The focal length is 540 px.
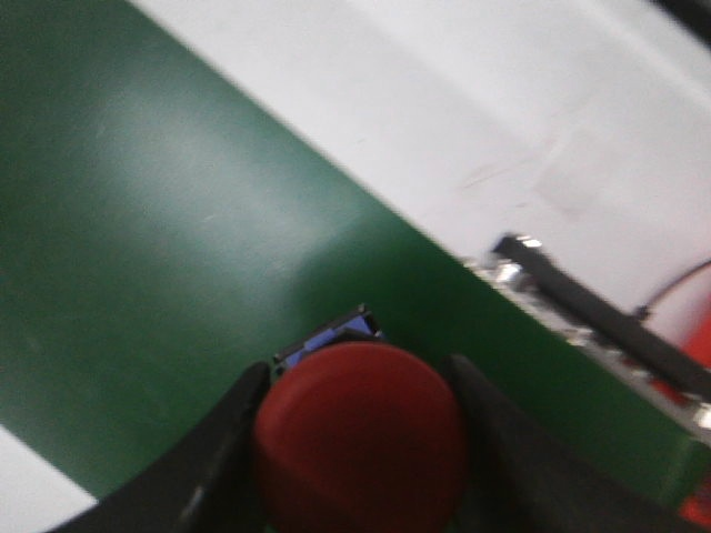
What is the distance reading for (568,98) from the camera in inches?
10.79

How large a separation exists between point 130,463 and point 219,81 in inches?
5.64

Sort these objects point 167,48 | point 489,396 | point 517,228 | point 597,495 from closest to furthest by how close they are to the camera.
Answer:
point 597,495 → point 489,396 → point 167,48 → point 517,228

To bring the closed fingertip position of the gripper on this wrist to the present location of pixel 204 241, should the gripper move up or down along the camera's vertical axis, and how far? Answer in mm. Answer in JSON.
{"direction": "up", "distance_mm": 37}

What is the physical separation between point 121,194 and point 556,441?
0.570 ft

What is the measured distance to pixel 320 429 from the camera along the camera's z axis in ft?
0.28

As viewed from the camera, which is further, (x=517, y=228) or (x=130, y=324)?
(x=517, y=228)

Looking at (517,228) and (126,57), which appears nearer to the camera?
(126,57)

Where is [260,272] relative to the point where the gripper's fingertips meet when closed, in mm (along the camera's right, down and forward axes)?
(-37, -25, 83)

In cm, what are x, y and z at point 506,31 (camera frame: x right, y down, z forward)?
(7.3, -11.2, 27.4)

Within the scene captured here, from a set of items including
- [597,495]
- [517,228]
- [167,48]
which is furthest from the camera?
[517,228]

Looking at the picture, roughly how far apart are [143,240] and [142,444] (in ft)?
0.24

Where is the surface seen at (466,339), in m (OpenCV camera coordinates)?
(0.039, 0.031, 0.201)

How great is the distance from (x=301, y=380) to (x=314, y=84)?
21.2 cm

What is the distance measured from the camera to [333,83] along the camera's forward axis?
272mm

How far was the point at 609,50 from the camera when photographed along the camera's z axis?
0.27m

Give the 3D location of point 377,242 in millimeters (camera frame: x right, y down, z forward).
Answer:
(7, -5, 200)

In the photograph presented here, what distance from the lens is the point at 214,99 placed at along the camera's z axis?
20.0cm

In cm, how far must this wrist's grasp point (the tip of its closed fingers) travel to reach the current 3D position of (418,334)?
8.6

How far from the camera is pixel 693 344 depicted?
0.25 metres

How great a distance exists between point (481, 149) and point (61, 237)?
7.51 inches

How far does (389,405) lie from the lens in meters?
0.09

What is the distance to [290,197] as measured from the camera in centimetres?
20.0

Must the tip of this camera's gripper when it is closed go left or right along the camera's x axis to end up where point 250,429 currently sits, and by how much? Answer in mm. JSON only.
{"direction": "left", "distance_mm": 19}

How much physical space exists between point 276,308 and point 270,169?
51mm

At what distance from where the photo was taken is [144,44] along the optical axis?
0.20 metres

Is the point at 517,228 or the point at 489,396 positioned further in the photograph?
the point at 517,228
